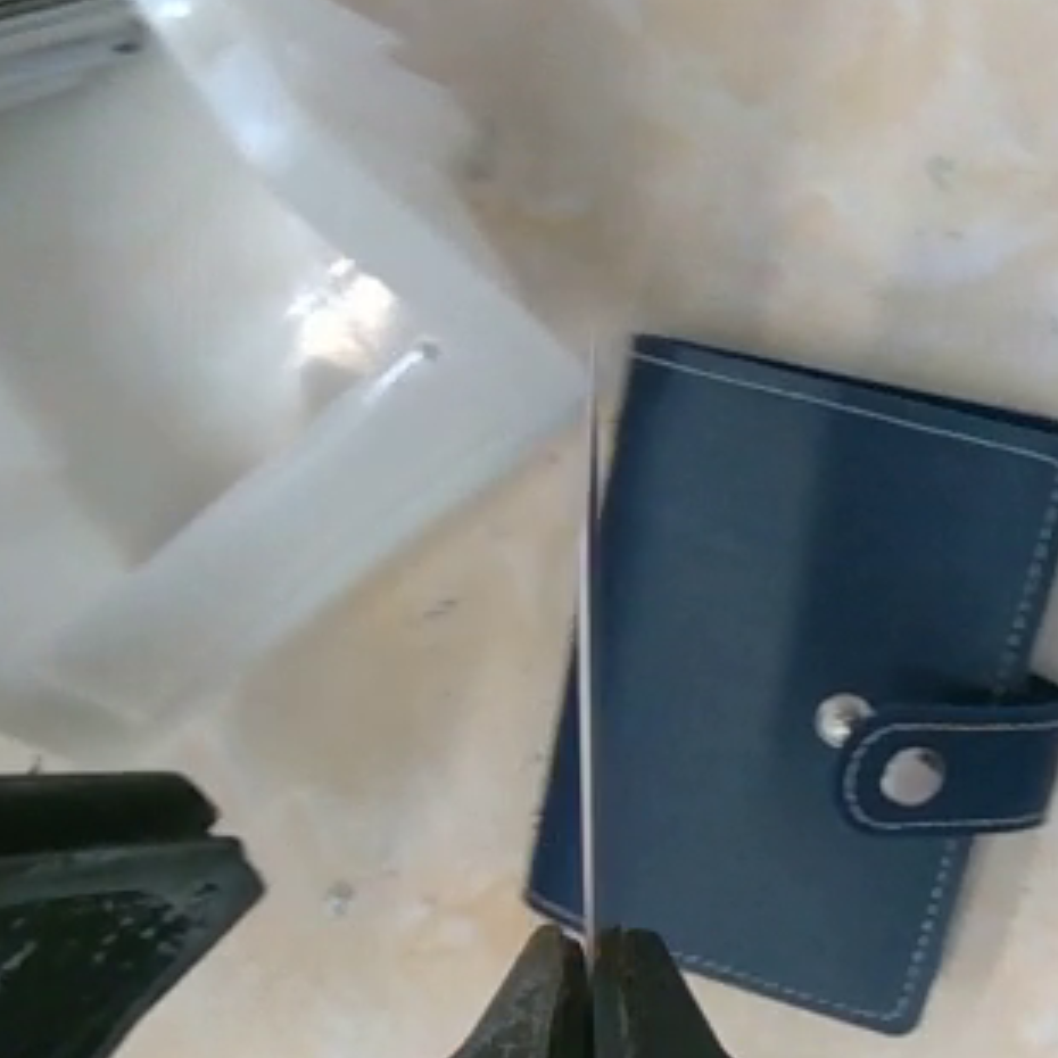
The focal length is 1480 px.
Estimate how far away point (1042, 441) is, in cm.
22.3
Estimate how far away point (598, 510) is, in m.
0.257
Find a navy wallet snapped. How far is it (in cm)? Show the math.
Pixel: (837, 513)
Opposite edges: (758, 991), (882, 385)
Span in the image = √((882 - 758)² + (991 - 385)²) = 619 px
Actual span ≈ 10.4 cm
Distance from the camera = focal length · actual span / span in the image = 1480 · 10.4 / 619 = 24.9 cm
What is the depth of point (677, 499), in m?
0.243
